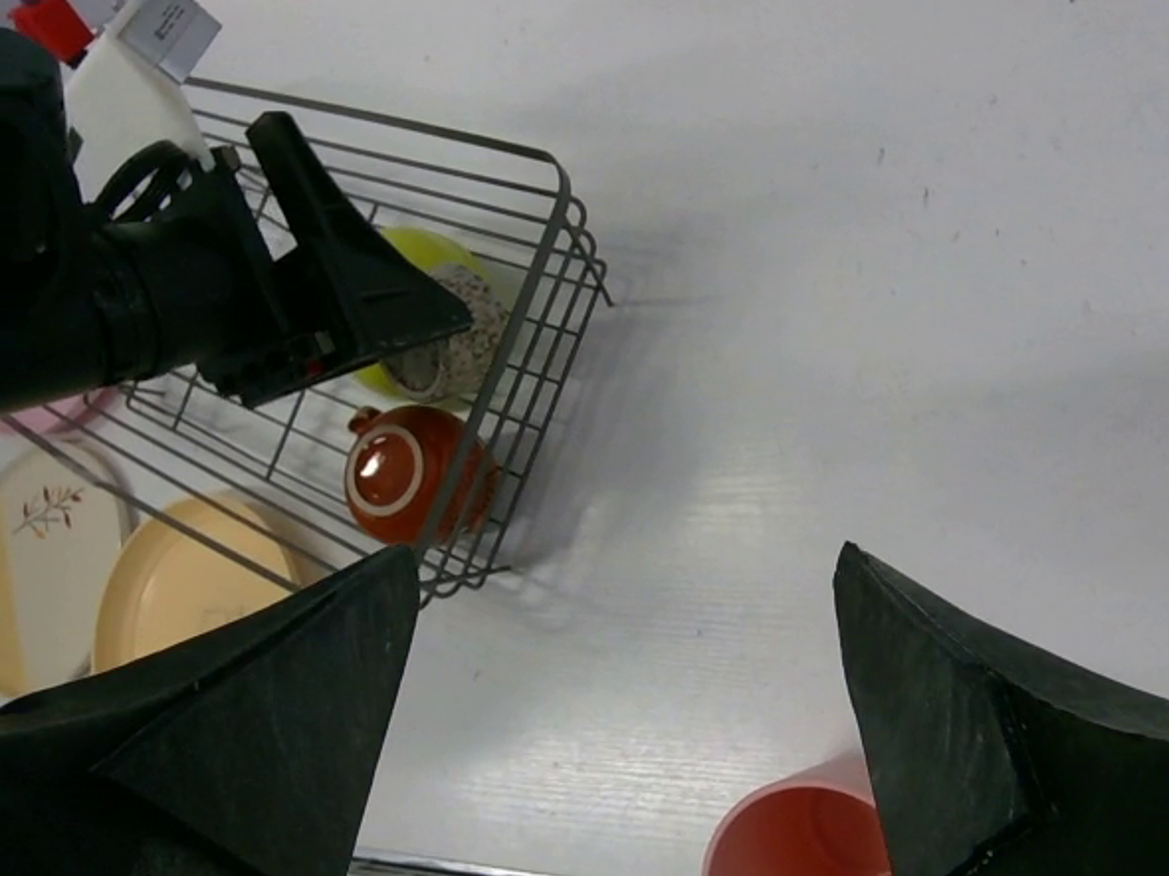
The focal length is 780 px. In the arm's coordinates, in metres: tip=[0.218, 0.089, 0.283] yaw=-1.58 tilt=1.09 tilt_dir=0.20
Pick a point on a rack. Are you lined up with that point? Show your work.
Rack: at (500, 197)
Going straight down, the gripper lands at: (848, 590)
Error right in the image ~ -0.217 m
Error up in the image ~ 0.264 m
Image right, in the arm's axes = (cos(yaw), sin(yaw)) = (cos(-1.58), sin(-1.58)) = (-0.009, -1.000)
Image up, in the arm's axes = (-sin(yaw), cos(yaw)) = (1.000, -0.009)
Move = error right * image right + error up * image up = -0.217 * (-0.009, -1.000) + 0.264 * (1.000, -0.009) = (0.266, 0.215) m
Goal = tip + move = (0.218, 0.089) + (0.266, 0.215) = (0.484, 0.304) m
Distance to move = sqrt(0.266**2 + 0.215**2) = 0.342 m
Lined up (within 0.02 m)? 0.342 >= 0.02, so no
